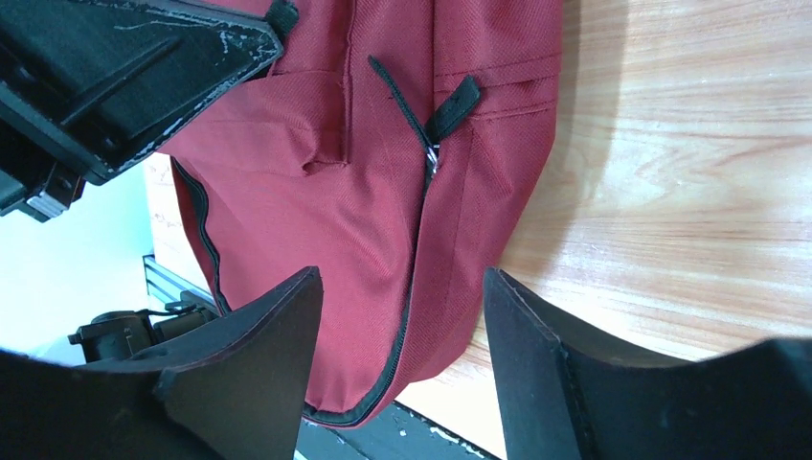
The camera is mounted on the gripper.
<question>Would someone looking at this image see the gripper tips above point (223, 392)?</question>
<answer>Yes.</answer>
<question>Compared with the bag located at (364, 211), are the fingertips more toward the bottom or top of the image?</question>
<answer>Bottom.</answer>
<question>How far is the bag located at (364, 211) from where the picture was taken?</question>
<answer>Around 8.2 in.</answer>
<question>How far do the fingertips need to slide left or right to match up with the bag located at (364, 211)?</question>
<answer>Left: 0.5 in.</answer>
